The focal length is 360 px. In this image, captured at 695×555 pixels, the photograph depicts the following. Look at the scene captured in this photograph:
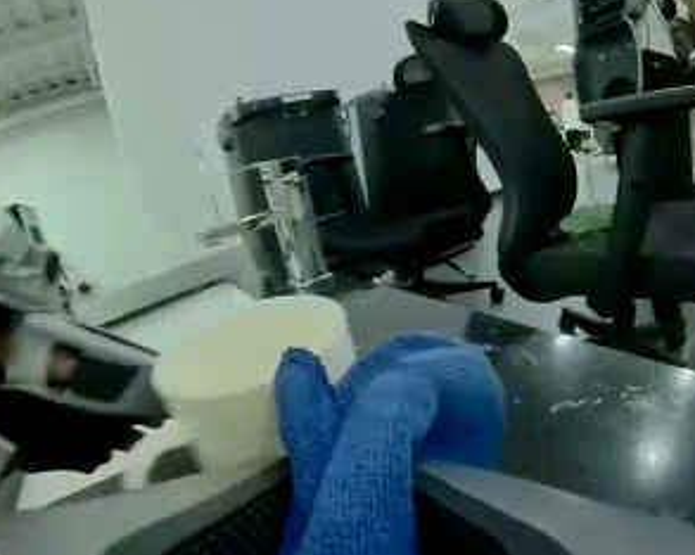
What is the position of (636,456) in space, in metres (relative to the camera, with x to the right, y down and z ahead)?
(0.142, 0.087, 0.136)

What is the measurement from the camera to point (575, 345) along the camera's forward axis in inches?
9.03

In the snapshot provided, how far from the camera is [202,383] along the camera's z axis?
126 millimetres

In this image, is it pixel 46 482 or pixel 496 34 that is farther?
pixel 496 34

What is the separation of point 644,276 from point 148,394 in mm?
696

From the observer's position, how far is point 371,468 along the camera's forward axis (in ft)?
0.272

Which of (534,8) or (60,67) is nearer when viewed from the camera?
(60,67)

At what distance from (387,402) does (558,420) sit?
0.138m

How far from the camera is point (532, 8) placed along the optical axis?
13.875 feet

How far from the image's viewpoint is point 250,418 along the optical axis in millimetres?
111

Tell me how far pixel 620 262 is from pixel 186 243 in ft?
3.995

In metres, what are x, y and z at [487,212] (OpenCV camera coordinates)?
(0.490, -0.230, 1.197)

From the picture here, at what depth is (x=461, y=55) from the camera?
2.374 ft

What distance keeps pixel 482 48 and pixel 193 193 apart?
100.0 centimetres

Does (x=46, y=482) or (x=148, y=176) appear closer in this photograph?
(x=46, y=482)

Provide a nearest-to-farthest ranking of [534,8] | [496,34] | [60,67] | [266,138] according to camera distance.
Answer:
[496,34] < [266,138] < [60,67] < [534,8]

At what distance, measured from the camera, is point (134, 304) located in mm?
641

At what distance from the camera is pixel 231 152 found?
4.718 ft

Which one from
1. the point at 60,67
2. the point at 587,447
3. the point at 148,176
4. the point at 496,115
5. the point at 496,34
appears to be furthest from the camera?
the point at 60,67

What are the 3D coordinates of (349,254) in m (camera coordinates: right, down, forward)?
(0.007, -0.072, 1.134)

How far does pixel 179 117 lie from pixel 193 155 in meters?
0.139

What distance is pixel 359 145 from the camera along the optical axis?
73.16 inches

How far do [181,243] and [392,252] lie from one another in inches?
28.34
